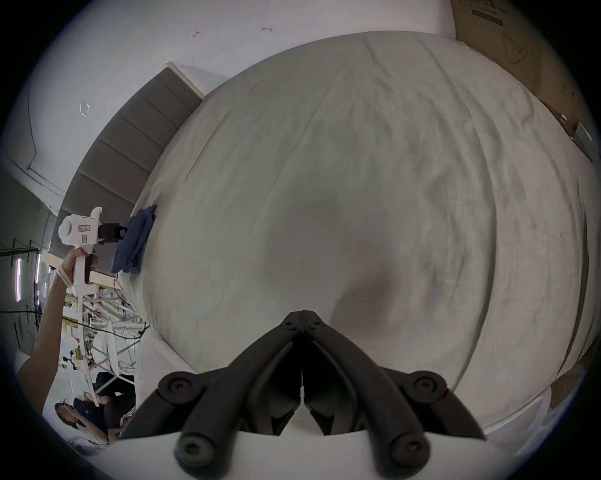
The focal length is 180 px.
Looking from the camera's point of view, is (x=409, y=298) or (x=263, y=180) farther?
(x=263, y=180)

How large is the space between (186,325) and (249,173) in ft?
0.754

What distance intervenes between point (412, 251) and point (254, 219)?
0.159 meters

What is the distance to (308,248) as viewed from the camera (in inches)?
6.20

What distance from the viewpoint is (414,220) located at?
0.413 ft

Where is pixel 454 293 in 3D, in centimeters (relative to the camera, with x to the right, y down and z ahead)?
(11.5, 4.0, 9.6)

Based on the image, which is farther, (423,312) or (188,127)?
(188,127)

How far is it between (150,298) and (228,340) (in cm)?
23.2

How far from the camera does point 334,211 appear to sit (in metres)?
0.158

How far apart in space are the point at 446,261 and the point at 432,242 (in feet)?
0.061

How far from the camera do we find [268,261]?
0.562 feet

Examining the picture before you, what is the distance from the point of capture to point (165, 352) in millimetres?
197

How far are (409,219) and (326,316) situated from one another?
0.104 meters

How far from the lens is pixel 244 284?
0.572 feet

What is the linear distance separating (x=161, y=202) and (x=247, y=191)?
0.308 m

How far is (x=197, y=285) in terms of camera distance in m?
0.204

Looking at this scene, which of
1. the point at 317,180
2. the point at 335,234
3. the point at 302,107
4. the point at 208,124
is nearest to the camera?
the point at 335,234

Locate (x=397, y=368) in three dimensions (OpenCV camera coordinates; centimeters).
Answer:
(7.3, 9.6, 9.8)

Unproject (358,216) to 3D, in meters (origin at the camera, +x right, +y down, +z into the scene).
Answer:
(0.050, -0.021, 0.147)

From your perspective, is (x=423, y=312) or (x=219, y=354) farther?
(x=219, y=354)

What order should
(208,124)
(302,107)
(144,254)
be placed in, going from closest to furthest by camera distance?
(302,107)
(144,254)
(208,124)

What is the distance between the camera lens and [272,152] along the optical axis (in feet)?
0.729

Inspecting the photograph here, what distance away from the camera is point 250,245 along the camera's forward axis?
18.6 cm
